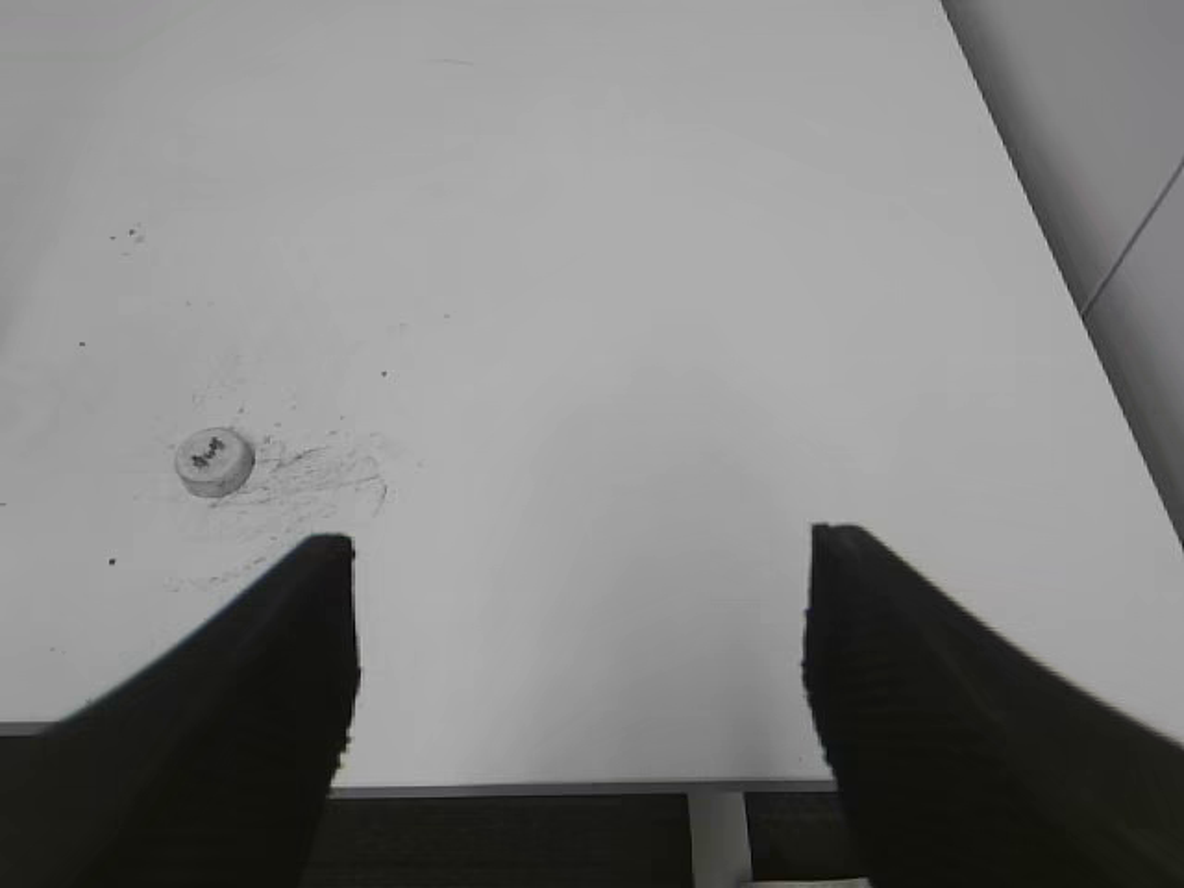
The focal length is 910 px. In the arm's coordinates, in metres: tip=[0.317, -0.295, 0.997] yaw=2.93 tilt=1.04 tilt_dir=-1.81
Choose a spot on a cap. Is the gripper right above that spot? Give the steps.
Cap: pixel (215, 459)
Going straight down, the gripper lands at: (543, 877)
Error right in the image ≈ -0.139 m
Error up in the image ≈ 0.158 m
Image right, in the arm's axes = (cos(yaw), sin(yaw)) = (cos(2.93), sin(2.93)) = (-0.978, 0.210)
Image up, in the arm's axes = (-sin(yaw), cos(yaw)) = (-0.210, -0.978)
Move = error right * image right + error up * image up = -0.139 * (-0.978, 0.210) + 0.158 * (-0.210, -0.978) = (0.103, -0.184) m
Target = tip + move = (0.317, -0.295) + (0.103, -0.184) = (0.420, -0.479) m
Distance to move = sqrt(0.103^2 + (-0.184)^2) = 0.211 m
Lined up (within 0.02 m)? 0.211 >= 0.02, so no
